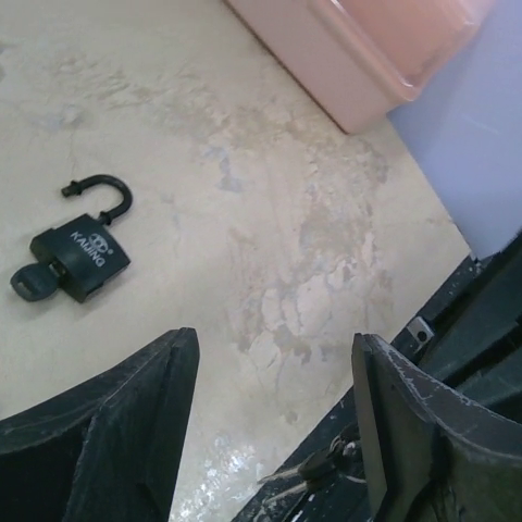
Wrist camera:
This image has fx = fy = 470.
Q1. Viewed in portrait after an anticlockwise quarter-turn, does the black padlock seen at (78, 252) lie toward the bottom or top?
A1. Bottom.

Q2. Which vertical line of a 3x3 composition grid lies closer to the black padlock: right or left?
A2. Left.

